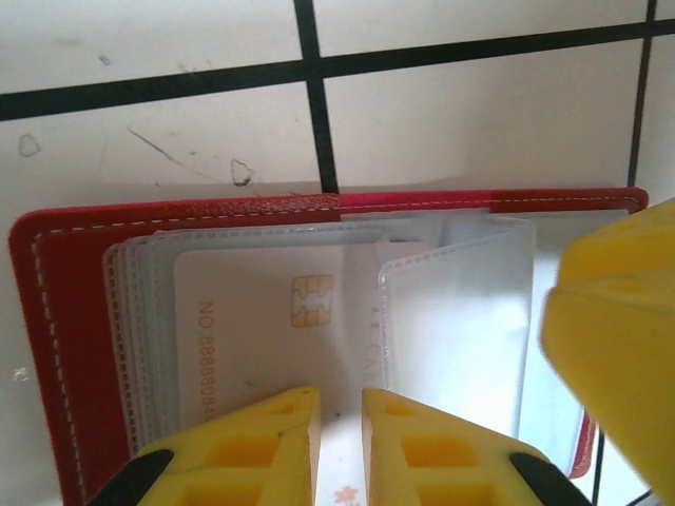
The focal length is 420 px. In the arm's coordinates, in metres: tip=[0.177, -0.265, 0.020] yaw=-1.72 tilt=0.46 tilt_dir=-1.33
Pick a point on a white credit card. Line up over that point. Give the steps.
White credit card: at (272, 320)
Where the gripper would land: (339, 403)
Offset right in the picture ≈ -0.013 m
Offset up in the picture ≈ 0.021 m
Picture right, in the arm's axes = (cos(yaw), sin(yaw)) = (cos(-1.72), sin(-1.72)) = (-0.149, -0.989)
Picture up, in the arm's axes = (-sin(yaw), cos(yaw)) = (0.989, -0.149)
Move = offset right * picture right + offset up * picture up = -0.013 * (-0.149, -0.989) + 0.021 * (0.989, -0.149) = (0.023, 0.010) m
New position = tip + move = (0.177, -0.265) + (0.023, 0.010) = (0.200, -0.255) m
Length of the move = sqrt(0.023^2 + 0.010^2) = 0.025 m
Lined up before moving (within 0.02 m)? 0.025 >= 0.02, so no
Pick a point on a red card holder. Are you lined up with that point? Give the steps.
Red card holder: at (57, 245)
Where the gripper would land: (339, 403)
Offset right in the picture ≈ -0.050 m
Offset up in the picture ≈ 0.040 m
Picture right, in the arm's axes = (cos(yaw), sin(yaw)) = (cos(-1.72), sin(-1.72)) = (-0.149, -0.989)
Picture up, in the arm's axes = (-sin(yaw), cos(yaw)) = (0.989, -0.149)
Move = offset right * picture right + offset up * picture up = -0.050 * (-0.149, -0.989) + 0.040 * (0.989, -0.149) = (0.047, 0.043) m
New position = tip + move = (0.177, -0.265) + (0.047, 0.043) = (0.224, -0.222) m
Length of the move = sqrt(0.047^2 + 0.043^2) = 0.064 m
Lined up (within 0.02 m)? 0.064 >= 0.02, so no
